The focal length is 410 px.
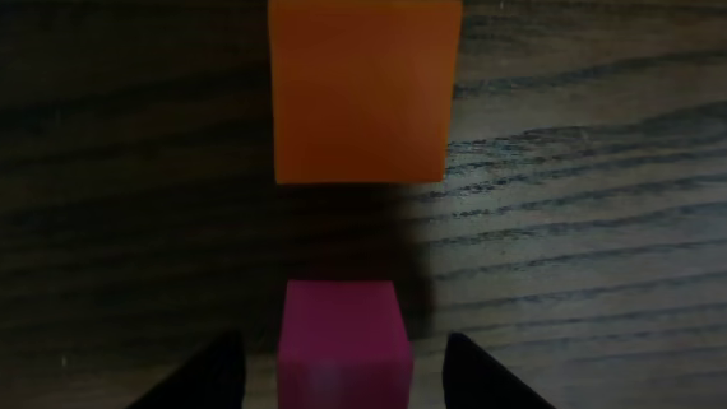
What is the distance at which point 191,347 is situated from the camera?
0.101 metres

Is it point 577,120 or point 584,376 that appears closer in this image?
point 577,120

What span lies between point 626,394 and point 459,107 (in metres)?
0.098

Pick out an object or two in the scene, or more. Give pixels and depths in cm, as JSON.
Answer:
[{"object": "magenta cube", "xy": [342, 349], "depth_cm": 7.7}, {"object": "orange cube", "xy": [364, 88], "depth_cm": 6.5}]

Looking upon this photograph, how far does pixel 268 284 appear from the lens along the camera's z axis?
0.317ft

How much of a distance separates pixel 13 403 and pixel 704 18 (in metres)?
0.182

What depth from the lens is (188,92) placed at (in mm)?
79

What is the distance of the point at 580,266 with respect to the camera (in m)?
0.103

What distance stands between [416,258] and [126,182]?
0.066 metres

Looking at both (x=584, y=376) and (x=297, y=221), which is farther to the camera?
(x=584, y=376)

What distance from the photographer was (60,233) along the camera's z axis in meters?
0.087

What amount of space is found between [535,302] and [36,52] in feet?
0.398

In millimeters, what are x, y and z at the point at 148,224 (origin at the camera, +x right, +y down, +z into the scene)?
(-47, 5, 88)

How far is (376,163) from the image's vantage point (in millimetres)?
70

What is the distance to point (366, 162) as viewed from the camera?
7.0 centimetres

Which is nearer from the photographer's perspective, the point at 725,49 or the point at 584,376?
the point at 725,49

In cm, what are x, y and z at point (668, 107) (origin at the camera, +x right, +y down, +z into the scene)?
(6.5, -2.1, 9.1)

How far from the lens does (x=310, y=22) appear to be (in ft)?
0.200
